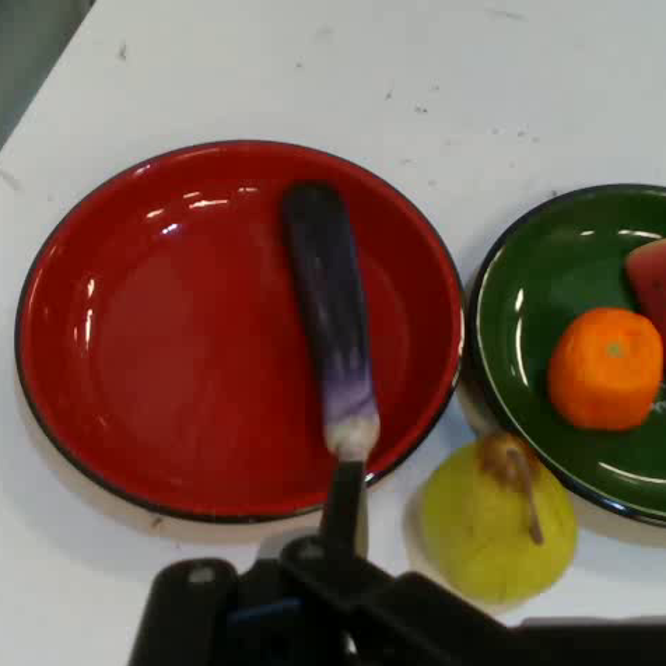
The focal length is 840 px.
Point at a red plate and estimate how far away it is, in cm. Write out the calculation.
Location: (165, 377)
Endpoints: (17, 330), (462, 330)
Apparent size = 462 - 17 = 445 px
True size ~ 23.7 cm
Distance = focal length * true size / apparent size = 840 * 23.7 / 445 = 44.7 cm
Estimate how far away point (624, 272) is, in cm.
53.3
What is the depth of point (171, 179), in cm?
51.8
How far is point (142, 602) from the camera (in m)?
0.420
